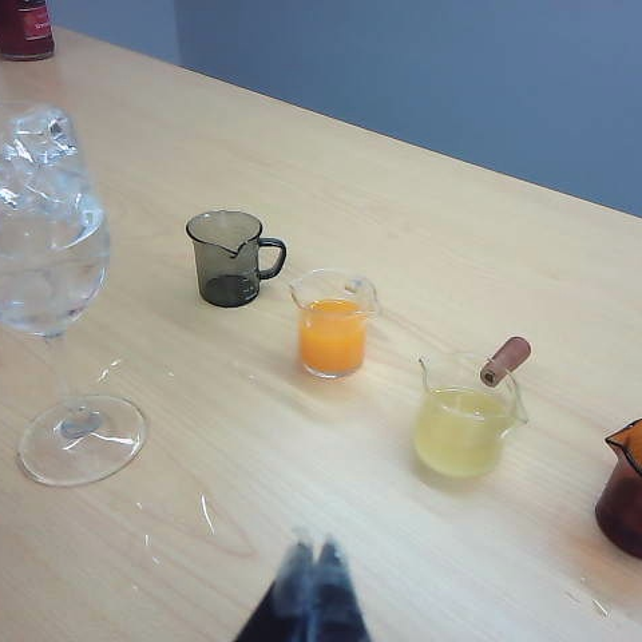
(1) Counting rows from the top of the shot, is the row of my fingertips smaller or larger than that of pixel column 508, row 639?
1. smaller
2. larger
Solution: 1
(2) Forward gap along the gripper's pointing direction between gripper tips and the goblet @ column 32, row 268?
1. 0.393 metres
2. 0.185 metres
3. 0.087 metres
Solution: 2
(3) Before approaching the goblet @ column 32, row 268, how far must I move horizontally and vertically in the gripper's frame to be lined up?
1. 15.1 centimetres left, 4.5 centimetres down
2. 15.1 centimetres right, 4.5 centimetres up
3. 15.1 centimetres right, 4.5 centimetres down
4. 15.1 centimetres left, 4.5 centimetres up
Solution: 1
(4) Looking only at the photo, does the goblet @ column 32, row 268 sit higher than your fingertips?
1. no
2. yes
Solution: 2
